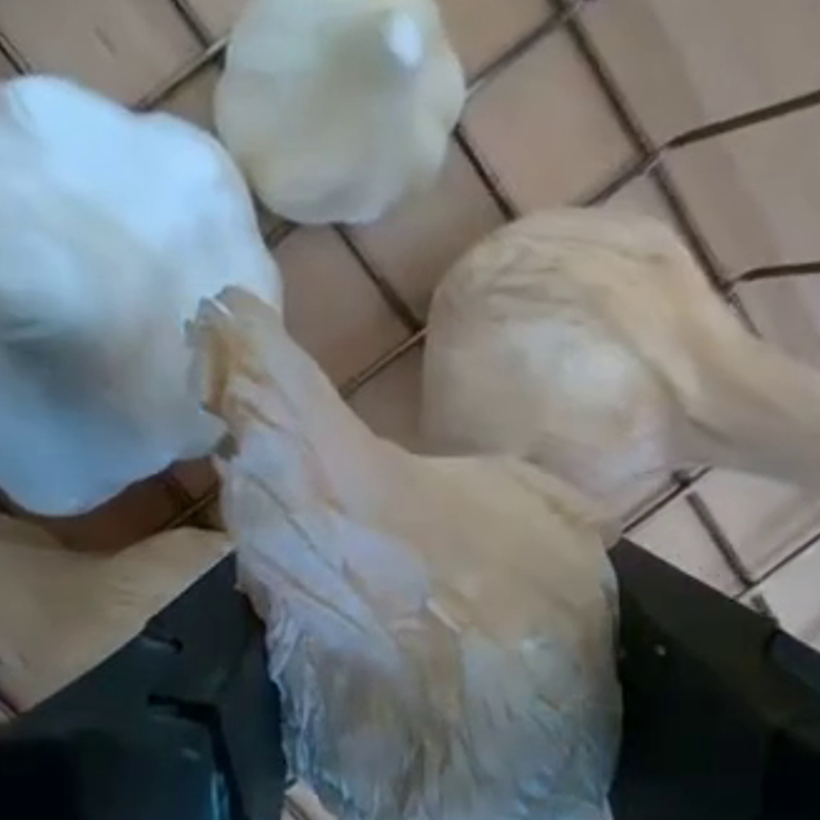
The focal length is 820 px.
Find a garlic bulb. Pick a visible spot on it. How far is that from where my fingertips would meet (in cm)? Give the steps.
Where the fingertips would meet: pixel (434, 560), depth ≈ 10.9 cm
Garlic bulb: pixel (339, 99), depth ≈ 12.0 cm
Forward = object depth − fingertip depth = 12.0 − 10.9 = 1.1 cm
Right of the fingertips ≈ -1.3 cm
Down from the fingertips ≈ -6.6 cm
Straight-line distance = √(forward² + right² + down²) = √(1.1² + (-1.3)² + (-6.6)²) = 6.8 cm
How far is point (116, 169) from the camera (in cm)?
10.3
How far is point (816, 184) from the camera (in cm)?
15.4
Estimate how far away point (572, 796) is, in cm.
8.1
